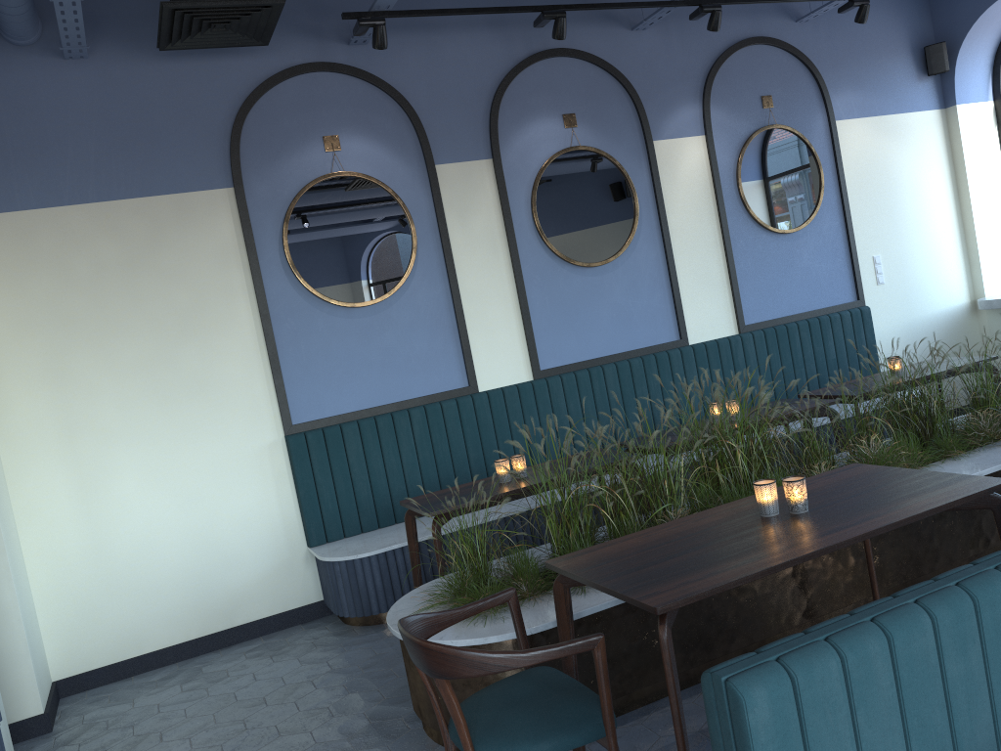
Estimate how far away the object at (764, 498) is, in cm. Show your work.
Endpoints: (764, 479), (768, 517)
Physical span ≈ 13.3 cm
Apparent span = √((768 − 764)² + (517 − 479)²) = 38 px
Focal length ≈ 870 px
Depth = focal length × physical span / apparent span = 870 × 13.3 / 38 = 304.5 cm
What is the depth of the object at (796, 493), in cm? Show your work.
Endpoints: (793, 476), (797, 514)
Physical span ≈ 13.3 cm
Apparent span = √((797 − 793)² + (514 − 476)²) = 38 px
Depth = focal length × physical span / apparent span = 870 × 13.3 / 38 = 304.5 cm
